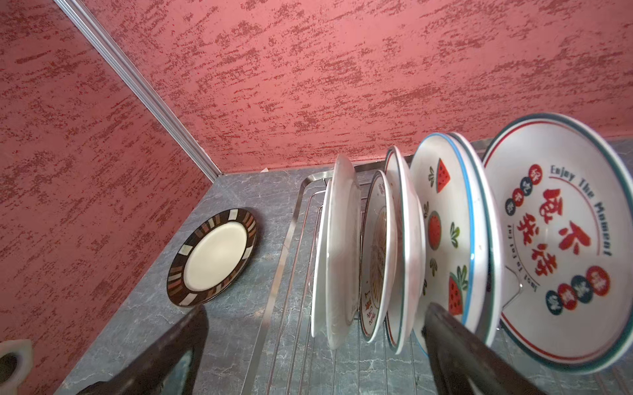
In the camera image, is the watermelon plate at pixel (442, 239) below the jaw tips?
no
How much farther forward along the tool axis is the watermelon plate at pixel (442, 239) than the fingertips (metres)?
approximately 0.114 m
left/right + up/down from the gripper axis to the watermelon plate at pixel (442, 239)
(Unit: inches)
5.1 in to the right, 2.0 in down
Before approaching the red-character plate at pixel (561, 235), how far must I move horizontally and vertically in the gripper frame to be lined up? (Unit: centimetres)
20.8 cm to the right, 2.6 cm down
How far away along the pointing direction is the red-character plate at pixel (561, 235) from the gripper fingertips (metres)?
approximately 0.085 m
